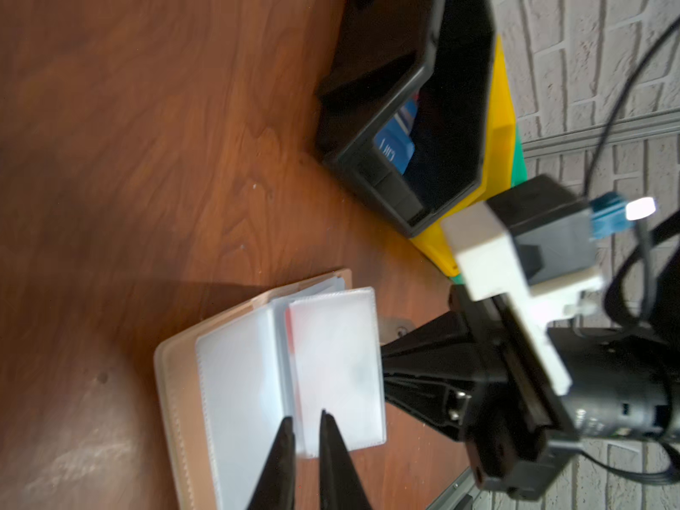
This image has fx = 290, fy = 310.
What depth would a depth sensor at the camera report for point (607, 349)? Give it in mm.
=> 175 mm.
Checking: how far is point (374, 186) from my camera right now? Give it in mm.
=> 200 mm.
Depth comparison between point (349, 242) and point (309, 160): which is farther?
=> Point (349, 242).
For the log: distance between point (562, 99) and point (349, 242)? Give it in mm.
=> 732 mm.
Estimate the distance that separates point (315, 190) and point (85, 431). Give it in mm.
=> 170 mm.
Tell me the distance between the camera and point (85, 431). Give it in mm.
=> 97 mm.
